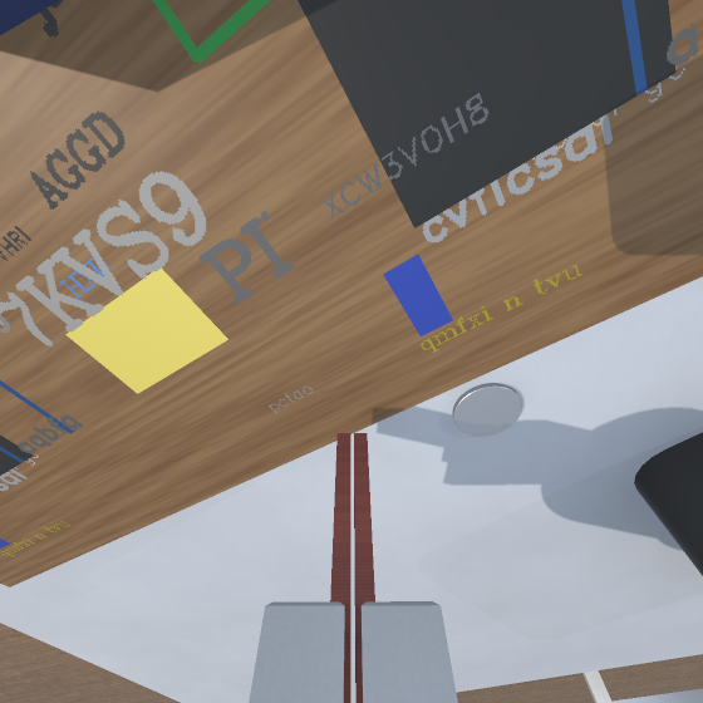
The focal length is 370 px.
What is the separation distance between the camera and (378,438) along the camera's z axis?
0.124 meters

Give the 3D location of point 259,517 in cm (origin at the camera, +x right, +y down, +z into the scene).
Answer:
(-3.7, 6.6, 14.8)

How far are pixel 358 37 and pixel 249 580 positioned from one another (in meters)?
0.203

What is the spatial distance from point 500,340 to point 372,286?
3.9 centimetres

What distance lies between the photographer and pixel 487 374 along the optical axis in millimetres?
110

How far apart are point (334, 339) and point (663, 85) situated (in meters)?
0.084

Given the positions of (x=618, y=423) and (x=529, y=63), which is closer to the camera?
(x=529, y=63)

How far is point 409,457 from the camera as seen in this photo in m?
0.130

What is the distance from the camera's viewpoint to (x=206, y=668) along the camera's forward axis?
0.235 meters

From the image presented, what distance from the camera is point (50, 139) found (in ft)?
0.242

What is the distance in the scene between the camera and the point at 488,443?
12.6cm

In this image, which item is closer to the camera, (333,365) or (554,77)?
(554,77)

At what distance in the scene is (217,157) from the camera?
7.6 cm

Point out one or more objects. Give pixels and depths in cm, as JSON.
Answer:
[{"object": "coin", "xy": [487, 409], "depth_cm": 11.5}]

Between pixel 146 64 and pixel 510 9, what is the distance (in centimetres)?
6.5

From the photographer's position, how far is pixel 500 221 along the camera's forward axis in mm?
83

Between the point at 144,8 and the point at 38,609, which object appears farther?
the point at 38,609

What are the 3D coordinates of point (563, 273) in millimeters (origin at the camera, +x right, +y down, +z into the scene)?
(51, -19, 90)
